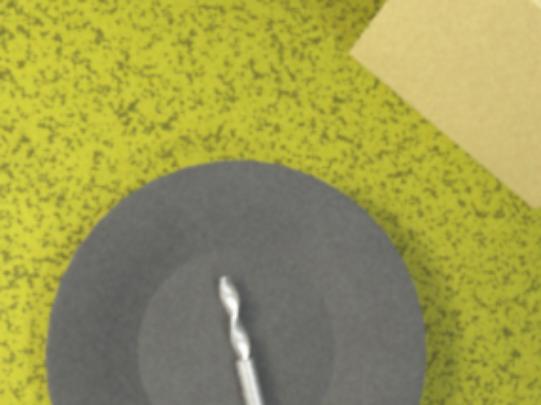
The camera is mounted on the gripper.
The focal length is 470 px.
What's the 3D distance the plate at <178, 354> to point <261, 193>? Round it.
Around 4 inches.

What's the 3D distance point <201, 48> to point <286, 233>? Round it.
Around 4 inches.

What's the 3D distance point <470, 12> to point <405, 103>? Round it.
Around 3 inches.

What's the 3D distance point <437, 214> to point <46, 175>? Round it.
Around 8 inches.

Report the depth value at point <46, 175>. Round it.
Around 9 inches.

